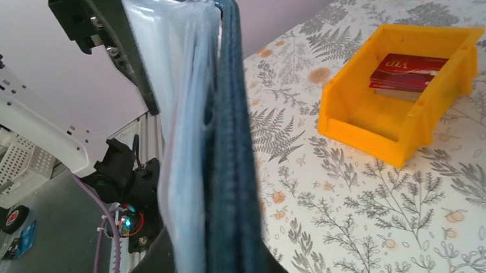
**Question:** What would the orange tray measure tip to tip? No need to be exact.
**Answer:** 0.19 m

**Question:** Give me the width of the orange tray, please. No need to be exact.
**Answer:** 0.13 m

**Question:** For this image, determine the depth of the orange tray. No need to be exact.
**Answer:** 0.40 m

